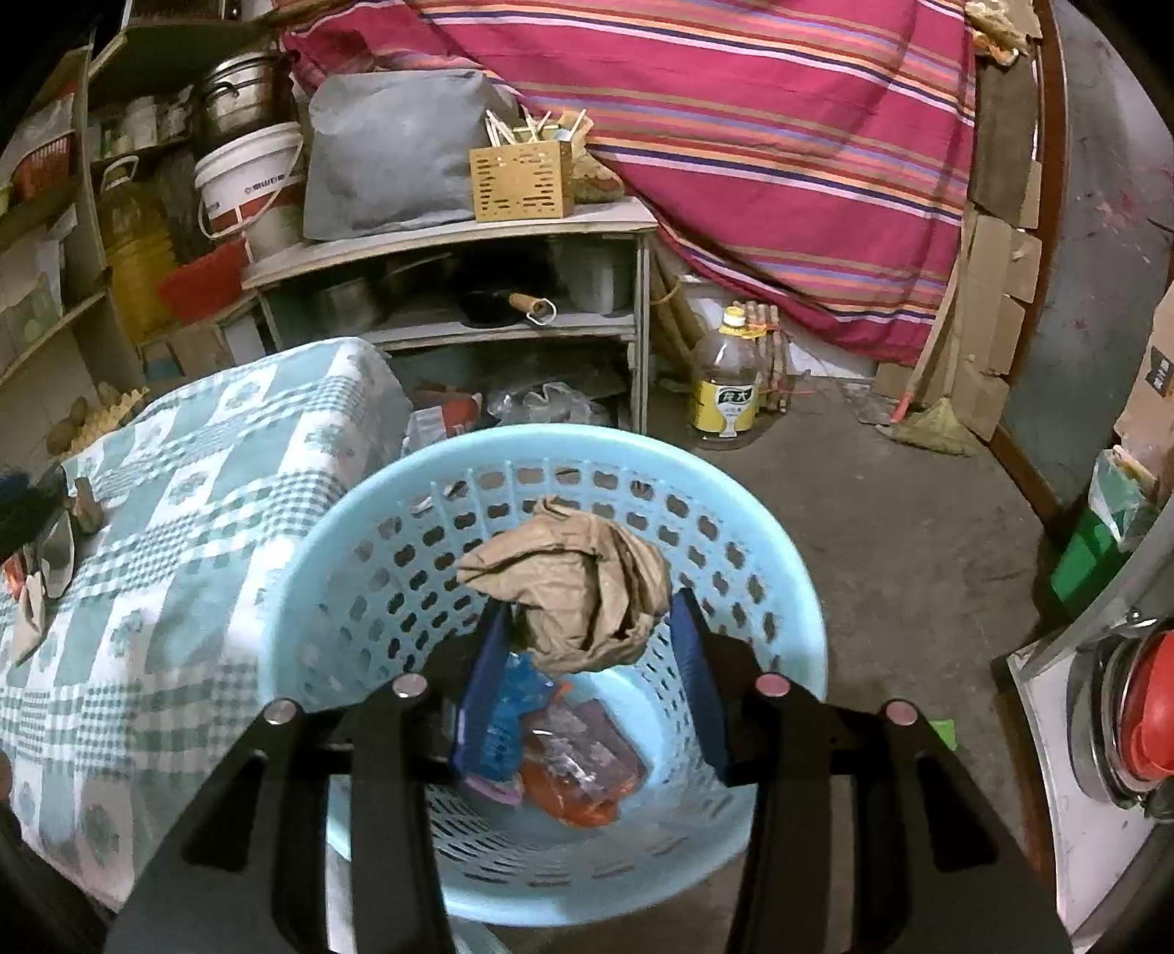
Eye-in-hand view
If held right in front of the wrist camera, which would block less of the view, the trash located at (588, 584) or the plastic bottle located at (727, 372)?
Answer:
the trash
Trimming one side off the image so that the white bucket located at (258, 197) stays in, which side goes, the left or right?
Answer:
right
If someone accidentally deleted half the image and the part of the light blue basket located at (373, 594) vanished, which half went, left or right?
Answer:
left
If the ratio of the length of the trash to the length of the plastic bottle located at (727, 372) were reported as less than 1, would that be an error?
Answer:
no
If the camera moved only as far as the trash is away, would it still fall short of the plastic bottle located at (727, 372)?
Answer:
yes
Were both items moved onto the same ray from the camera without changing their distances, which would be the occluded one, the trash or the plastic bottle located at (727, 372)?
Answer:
the plastic bottle
